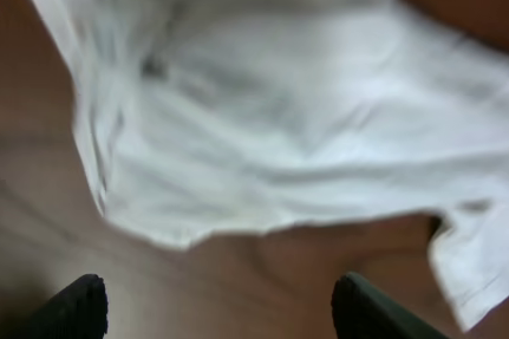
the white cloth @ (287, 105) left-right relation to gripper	Right
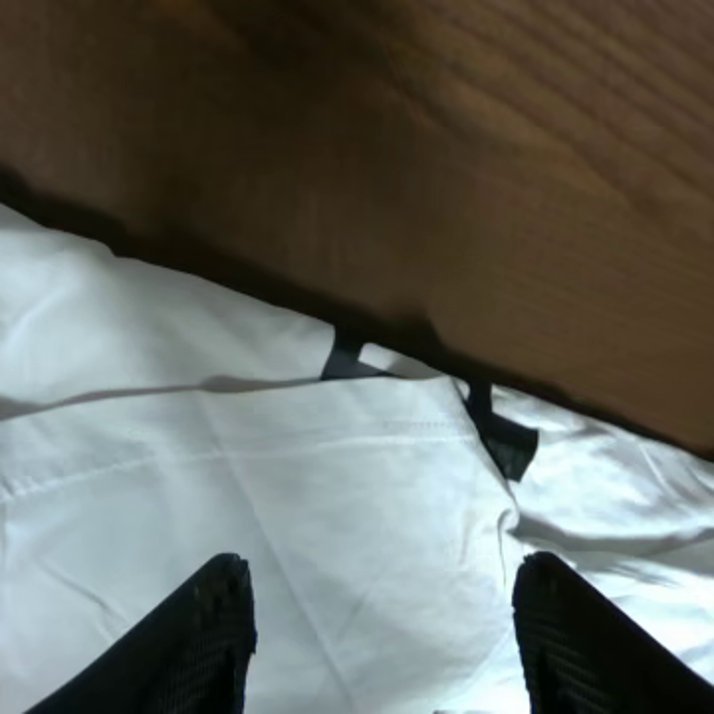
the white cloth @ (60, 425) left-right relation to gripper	Left
